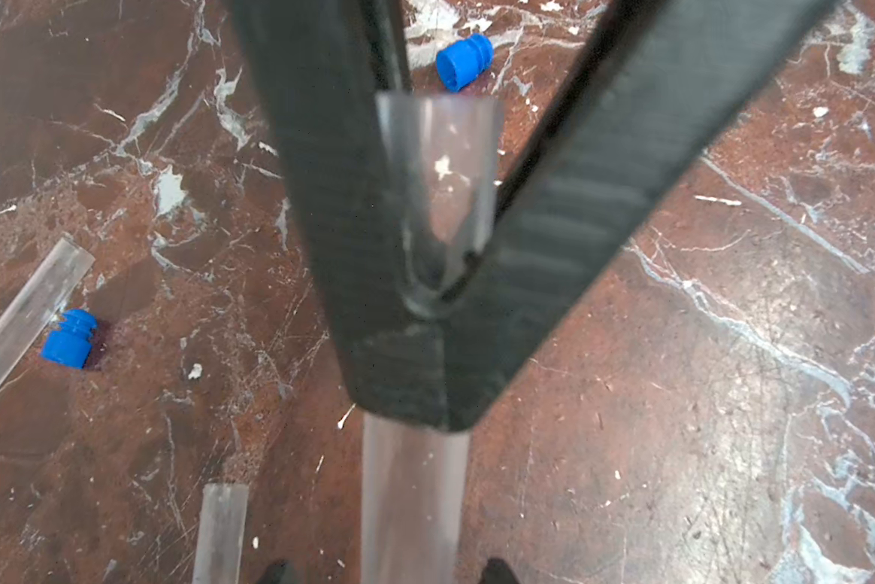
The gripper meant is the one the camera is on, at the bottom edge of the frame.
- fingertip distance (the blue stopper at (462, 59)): 17.8 cm
